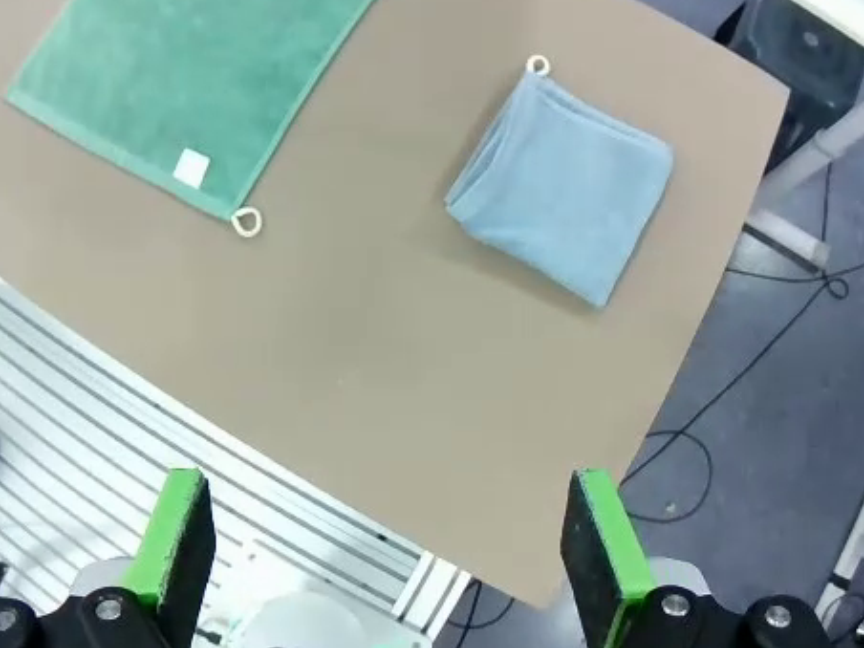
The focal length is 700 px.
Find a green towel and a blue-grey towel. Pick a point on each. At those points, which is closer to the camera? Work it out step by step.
Green towel: pixel (188, 48), depth ≈ 70.5 cm
Blue-grey towel: pixel (562, 186), depth ≈ 61.6 cm
Depths: 61.6 < 70.5
Closer: blue-grey towel
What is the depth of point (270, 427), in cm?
63.4
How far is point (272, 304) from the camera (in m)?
0.653
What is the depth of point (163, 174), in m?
0.683
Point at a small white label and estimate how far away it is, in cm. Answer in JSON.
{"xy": [192, 163], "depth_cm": 68.2}
